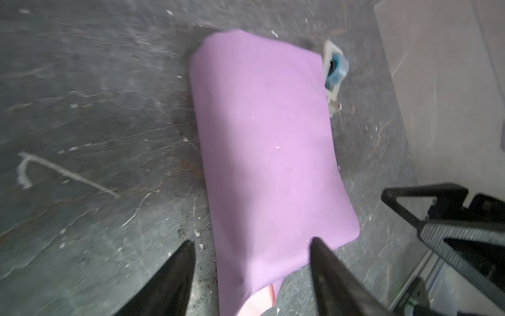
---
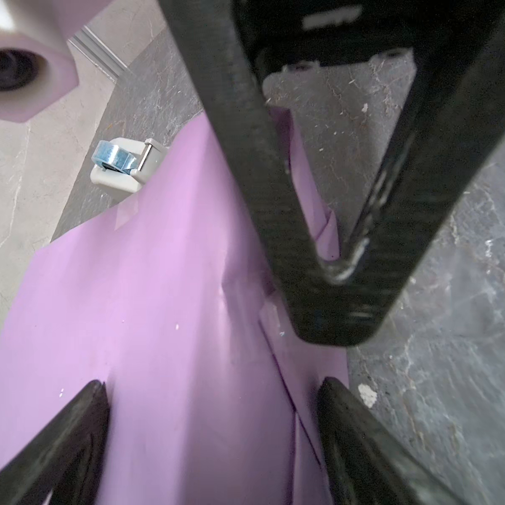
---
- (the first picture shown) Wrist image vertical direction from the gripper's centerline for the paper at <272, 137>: up
